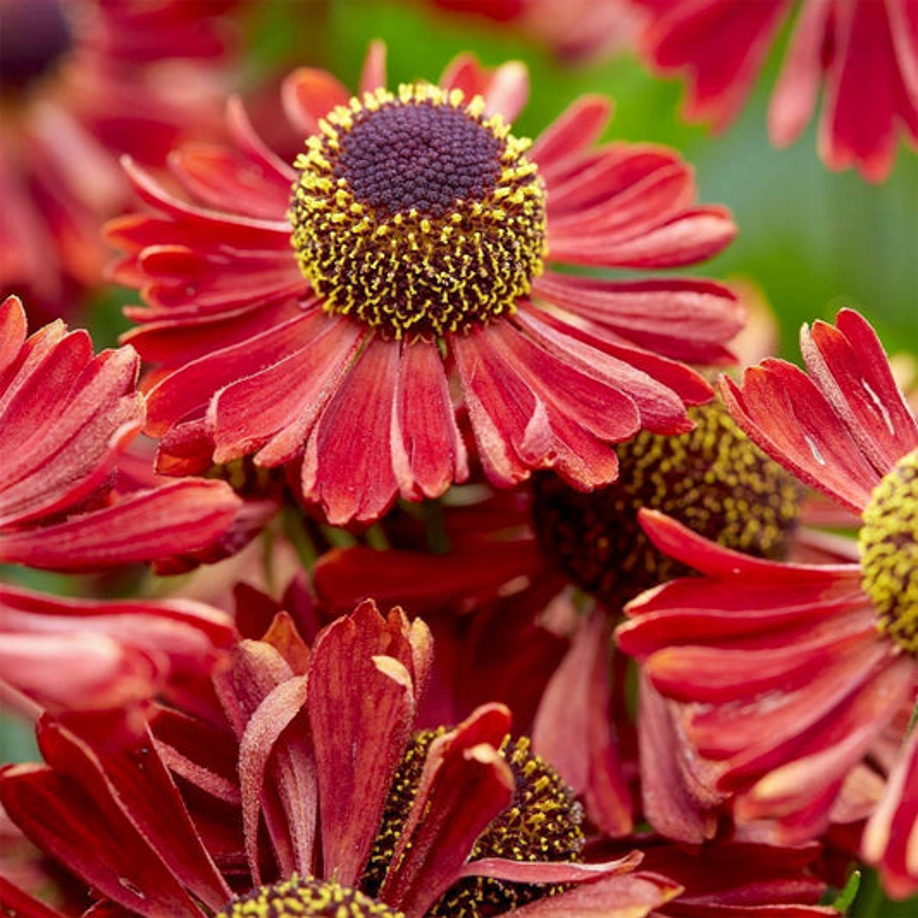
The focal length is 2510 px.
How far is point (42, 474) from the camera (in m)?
0.171
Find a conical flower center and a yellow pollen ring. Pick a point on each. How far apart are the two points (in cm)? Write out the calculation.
Conical flower center: pixel (677, 490), depth ~ 20.0 cm
Yellow pollen ring: pixel (417, 240), depth ~ 19.0 cm
Difference in the image plane ~ 2.8 cm
Depth difference = 20.0 - 19.0 = 1.0 cm
Straight-line distance = sqrt(difference in the image plane**2 + depth difference**2) = sqrt(2.8**2 + 1.0**2) = 3.0 cm
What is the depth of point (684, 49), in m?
0.264
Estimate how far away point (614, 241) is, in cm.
20.4
